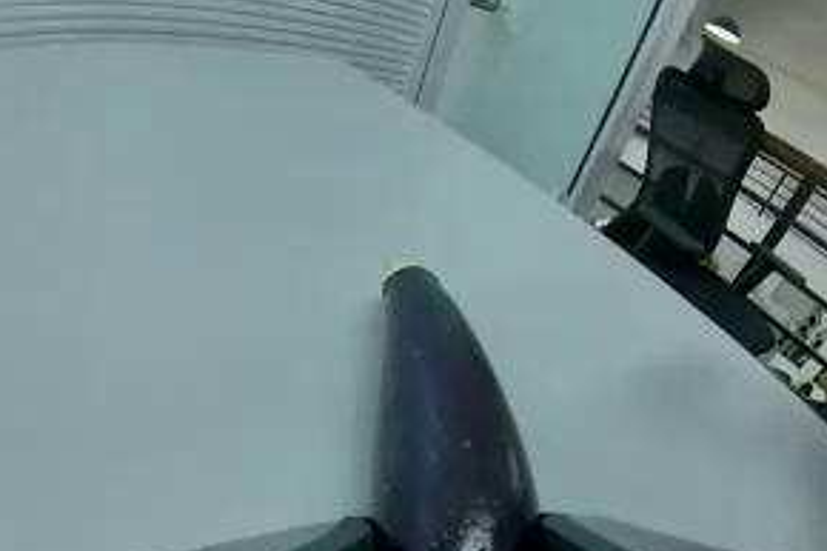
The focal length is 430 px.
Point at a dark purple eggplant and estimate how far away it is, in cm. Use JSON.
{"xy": [454, 509], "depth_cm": 9.4}
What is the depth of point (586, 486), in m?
0.182
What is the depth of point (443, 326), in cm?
12.5
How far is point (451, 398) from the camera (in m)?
0.109
